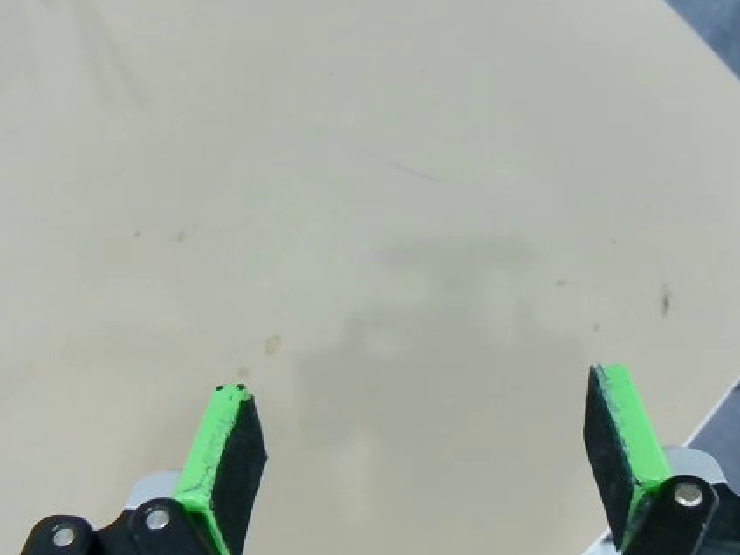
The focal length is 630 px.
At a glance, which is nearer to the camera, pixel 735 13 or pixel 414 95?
pixel 414 95

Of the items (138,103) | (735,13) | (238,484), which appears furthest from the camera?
(735,13)

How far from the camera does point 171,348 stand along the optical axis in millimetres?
342

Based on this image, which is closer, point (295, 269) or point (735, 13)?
point (295, 269)

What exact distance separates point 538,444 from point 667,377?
0.087 m

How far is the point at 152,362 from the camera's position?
1.122 ft

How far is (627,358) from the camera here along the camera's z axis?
1.125ft

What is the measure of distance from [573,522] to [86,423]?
0.293m

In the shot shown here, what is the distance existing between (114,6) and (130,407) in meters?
0.237

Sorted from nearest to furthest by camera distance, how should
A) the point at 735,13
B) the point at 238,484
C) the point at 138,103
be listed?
1. the point at 238,484
2. the point at 138,103
3. the point at 735,13

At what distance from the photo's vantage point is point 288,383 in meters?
0.343

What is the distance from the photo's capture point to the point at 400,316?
0.342 m

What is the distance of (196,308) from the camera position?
342 mm

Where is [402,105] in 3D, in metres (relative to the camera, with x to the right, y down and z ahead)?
(0.017, -0.094, 0.339)

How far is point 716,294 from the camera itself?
13.47 inches

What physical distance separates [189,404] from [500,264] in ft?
0.623

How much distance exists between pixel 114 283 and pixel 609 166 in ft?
0.952

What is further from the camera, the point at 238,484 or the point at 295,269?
the point at 295,269

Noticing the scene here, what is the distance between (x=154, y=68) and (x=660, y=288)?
0.320 m

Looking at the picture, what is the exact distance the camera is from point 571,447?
0.344 m

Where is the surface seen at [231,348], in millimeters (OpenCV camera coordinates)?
(-76, 39, 342)

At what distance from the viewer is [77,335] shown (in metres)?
0.341

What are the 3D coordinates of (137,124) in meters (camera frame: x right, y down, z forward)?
(-0.134, -0.086, 0.339)
